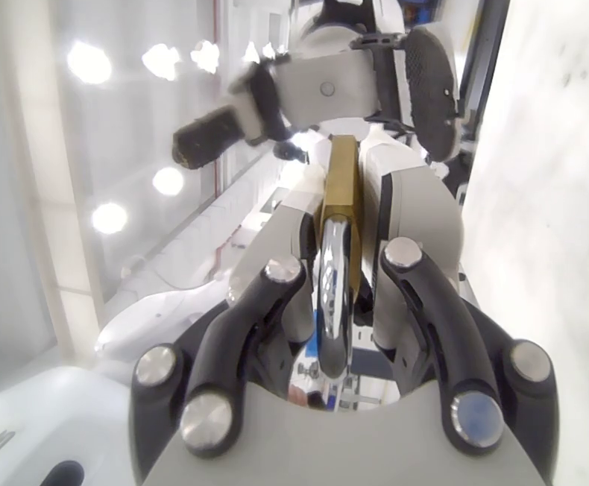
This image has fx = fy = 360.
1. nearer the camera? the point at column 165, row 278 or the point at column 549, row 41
the point at column 549, row 41
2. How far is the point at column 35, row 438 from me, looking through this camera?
about 0.30 metres
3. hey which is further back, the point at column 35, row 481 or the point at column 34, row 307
the point at column 34, row 307
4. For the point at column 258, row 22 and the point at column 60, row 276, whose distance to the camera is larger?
the point at column 258, row 22
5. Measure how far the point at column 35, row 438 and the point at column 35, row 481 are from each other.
about 0.03 metres
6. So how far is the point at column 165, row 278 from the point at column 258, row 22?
about 3.84 metres
